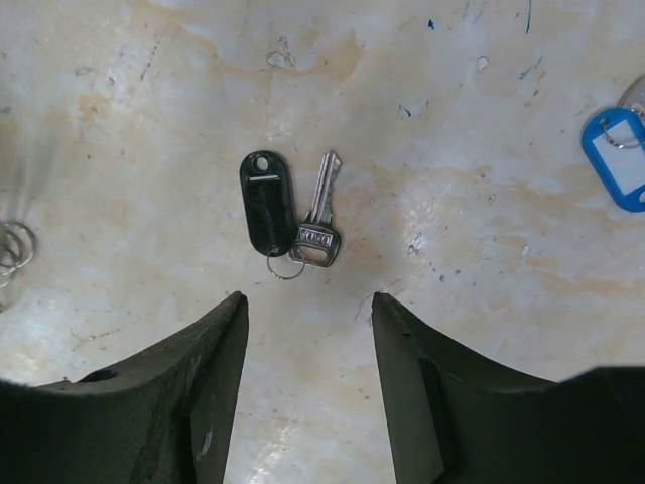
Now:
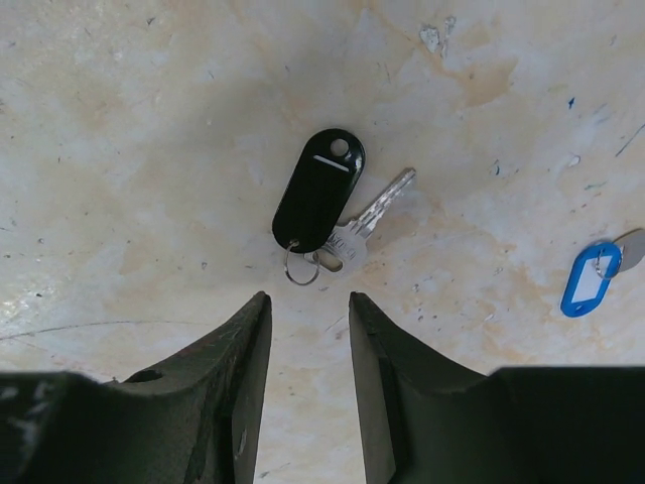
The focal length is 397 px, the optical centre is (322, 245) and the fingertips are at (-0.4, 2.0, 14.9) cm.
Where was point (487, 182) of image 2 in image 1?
[405, 126]
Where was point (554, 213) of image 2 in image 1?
[506, 116]
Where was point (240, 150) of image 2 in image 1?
[204, 200]
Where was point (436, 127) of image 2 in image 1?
[326, 111]
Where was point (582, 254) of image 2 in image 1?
[584, 138]
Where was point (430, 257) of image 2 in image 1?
[404, 215]
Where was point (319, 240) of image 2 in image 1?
[291, 239]
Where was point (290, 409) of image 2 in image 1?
[376, 415]
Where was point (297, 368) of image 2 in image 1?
[353, 367]
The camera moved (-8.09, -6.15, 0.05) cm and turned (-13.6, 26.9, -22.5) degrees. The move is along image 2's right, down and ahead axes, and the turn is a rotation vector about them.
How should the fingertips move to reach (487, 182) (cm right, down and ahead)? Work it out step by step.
Same point in image 1: (405, 126)
Lens distortion: small
Without the rotation = (405, 126) rotated by (13.6, -26.9, 22.5) degrees = (281, 25)
Parallax in x = 281 - 487 = -206 px
Pixels from centre = 281 - 322 = -41 px
Depth = (focal length * move right - pixels from centre * move ahead) / parallax = (397 * (-8.09) - (-41) * 0.05) / (-206) = (-3211.73 - (-2.05)) / (-206) = -3209.68 / (-206) = 15.6 cm
Right of the camera = (x - centre x) * depth / focal length = (487 - 322) * 15.6 / 397 = 6.5 cm
Down from the camera = (y - centre y) * depth / focal length = (182 - 245) * 15.6 / 397 = -2.5 cm
From the fingertips = (right, down, depth) - fingertips = (6.5, -2.5, 15.6) - (-0.4, 2.0, 14.9) = (6.9, -4.5, 0.7) cm
Between the fingers? no
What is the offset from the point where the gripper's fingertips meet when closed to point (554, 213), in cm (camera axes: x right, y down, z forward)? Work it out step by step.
Same point in image 1: (506, 116)
Lens distortion: small
Without the rotation = (506, 116) rotated by (13.6, -26.9, 22.5) degrees = (369, 72)
Parallax in x = 369 - 554 = -185 px
Pixels from centre = 369 - 322 = 47 px
Depth = (focal length * move right - pixels from centre * move ahead) / parallax = (397 * (-8.09) - 47 * 0.05) / (-185) = (-3211.73 - 2.35) / (-185) = -3214.08 / (-185) = 17.4 cm
Right of the camera = (x - centre x) * depth / focal length = (554 - 322) * 17.4 / 397 = 10.2 cm
Down from the camera = (y - centre y) * depth / focal length = (213 - 245) * 17.4 / 397 = -1.4 cm
From the fingertips = (right, down, depth) - fingertips = (10.2, -1.4, 17.4) - (-0.4, 2.0, 14.9) = (10.6, -3.4, 2.5) cm
Between the fingers? no
